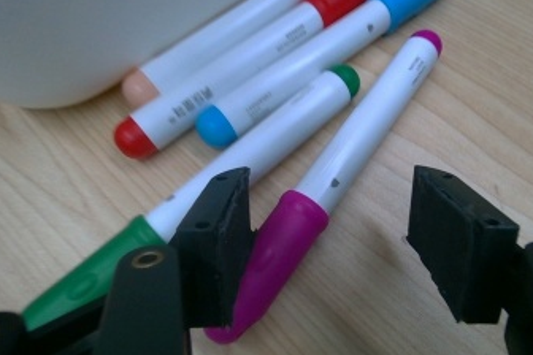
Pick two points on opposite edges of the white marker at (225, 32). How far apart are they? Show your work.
Physical size ≈ 1.2 cm
Edges: (216, 19), (233, 44)
Size in the image = √((233 - 216)² + (44 - 19)²) = 30 px
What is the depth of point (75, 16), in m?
0.095
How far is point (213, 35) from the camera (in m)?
0.130
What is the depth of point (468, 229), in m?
0.069
